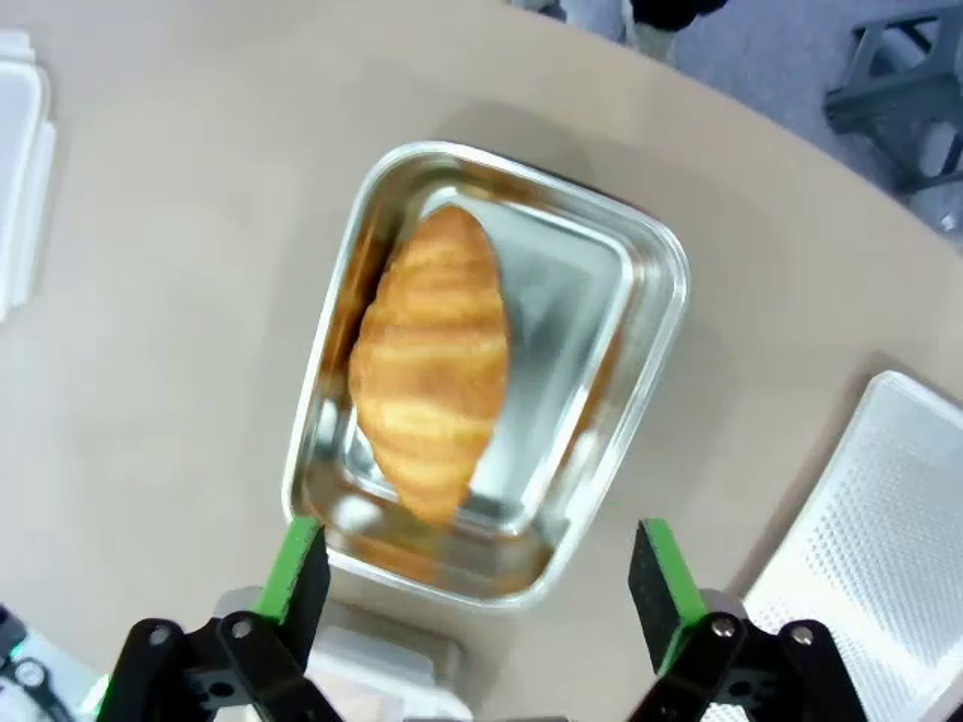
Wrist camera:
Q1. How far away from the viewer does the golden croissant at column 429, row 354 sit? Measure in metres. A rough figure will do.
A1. Close to 0.21 metres.

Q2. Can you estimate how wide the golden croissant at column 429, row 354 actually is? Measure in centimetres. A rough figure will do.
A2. 6 centimetres or so.

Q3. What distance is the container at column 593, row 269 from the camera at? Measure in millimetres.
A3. The container at column 593, row 269 sits about 239 millimetres away.

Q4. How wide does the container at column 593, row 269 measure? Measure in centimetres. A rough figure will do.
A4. I'd put it at 13 centimetres.

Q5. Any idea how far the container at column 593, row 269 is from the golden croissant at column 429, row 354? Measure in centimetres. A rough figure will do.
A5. ~8 centimetres

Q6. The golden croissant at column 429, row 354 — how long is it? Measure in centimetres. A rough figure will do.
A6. That's around 12 centimetres.

